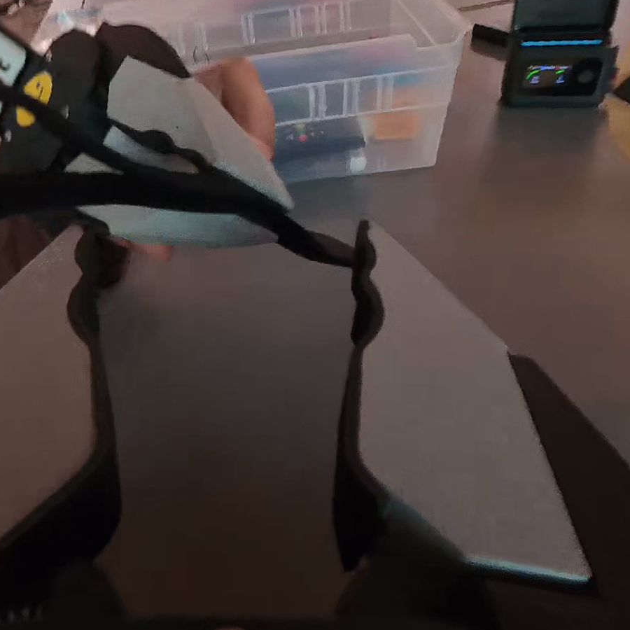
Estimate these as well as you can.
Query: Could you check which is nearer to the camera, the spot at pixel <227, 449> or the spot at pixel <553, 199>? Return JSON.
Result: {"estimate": "spot at pixel <227, 449>"}
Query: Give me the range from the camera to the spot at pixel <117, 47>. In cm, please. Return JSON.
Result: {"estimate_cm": 21.1}
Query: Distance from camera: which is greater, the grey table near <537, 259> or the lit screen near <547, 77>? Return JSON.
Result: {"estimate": "lit screen"}
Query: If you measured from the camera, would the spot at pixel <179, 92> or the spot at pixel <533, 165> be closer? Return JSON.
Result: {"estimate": "spot at pixel <179, 92>"}
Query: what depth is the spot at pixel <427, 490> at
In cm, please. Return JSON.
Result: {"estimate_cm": 7.4}
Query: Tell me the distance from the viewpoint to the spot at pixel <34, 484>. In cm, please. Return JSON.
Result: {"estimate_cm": 6.6}
